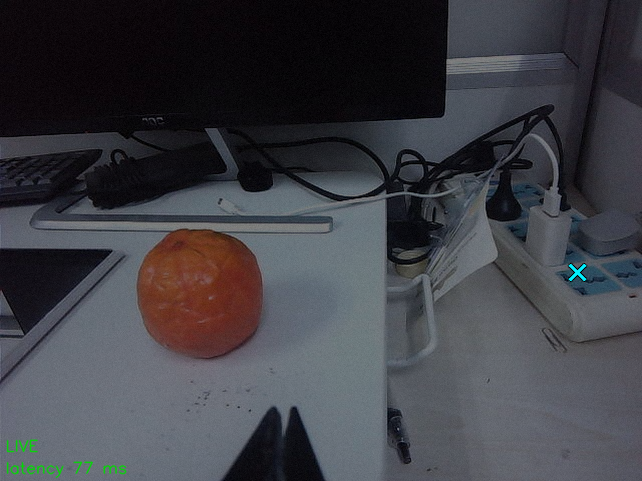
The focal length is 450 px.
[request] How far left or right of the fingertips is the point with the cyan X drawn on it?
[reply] 20.4 cm to the right
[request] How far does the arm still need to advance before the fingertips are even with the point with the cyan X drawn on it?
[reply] 24.0 cm
